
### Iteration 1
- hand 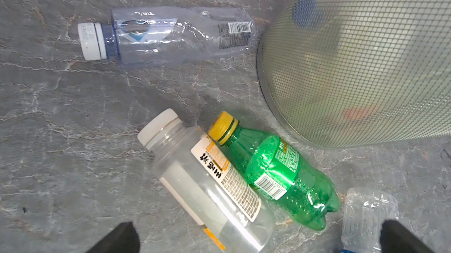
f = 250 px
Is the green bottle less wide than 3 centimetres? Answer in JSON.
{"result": false}
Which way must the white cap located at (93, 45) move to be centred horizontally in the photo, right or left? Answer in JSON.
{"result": "right"}
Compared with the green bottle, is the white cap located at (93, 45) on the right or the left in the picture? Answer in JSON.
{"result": "left"}
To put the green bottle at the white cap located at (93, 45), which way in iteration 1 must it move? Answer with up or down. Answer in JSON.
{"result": "up"}

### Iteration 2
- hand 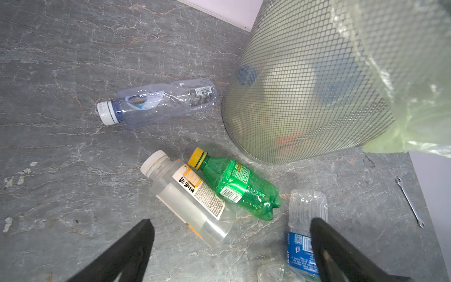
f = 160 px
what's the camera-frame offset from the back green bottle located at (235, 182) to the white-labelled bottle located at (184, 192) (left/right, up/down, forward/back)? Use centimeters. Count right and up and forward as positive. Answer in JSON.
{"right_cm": -7.1, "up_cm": -0.6, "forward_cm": -2.5}
